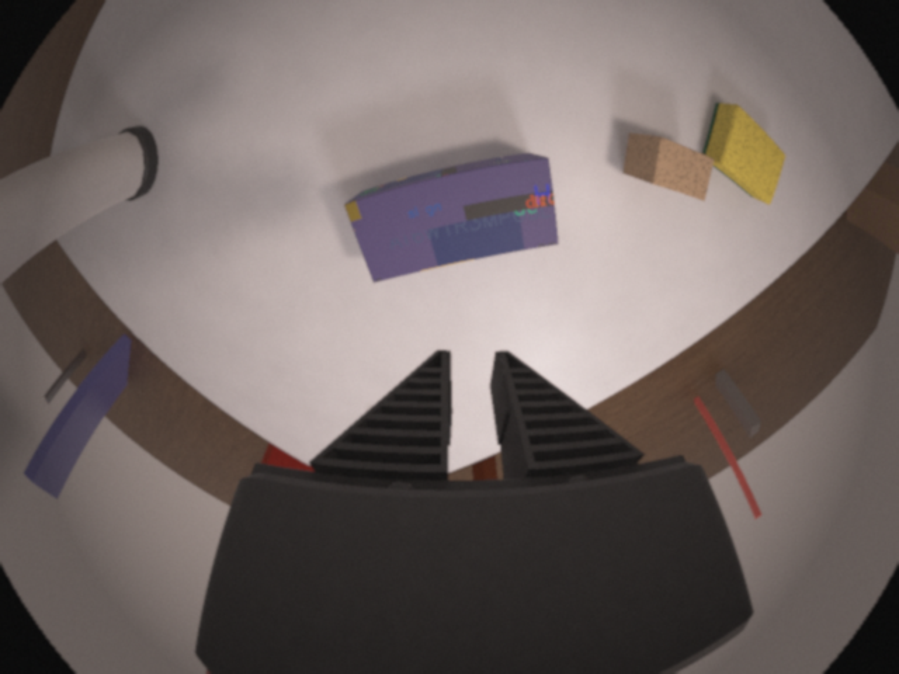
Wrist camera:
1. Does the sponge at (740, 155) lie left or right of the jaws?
Right
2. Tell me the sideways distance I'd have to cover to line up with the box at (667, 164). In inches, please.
Right 6.6 inches
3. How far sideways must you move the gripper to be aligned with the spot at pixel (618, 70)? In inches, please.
Right 5.6 inches
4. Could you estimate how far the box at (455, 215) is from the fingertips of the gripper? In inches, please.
5.7 inches
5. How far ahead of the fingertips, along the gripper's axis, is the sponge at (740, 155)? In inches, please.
6.6 inches
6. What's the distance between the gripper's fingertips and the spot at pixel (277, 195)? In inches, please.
10.4 inches
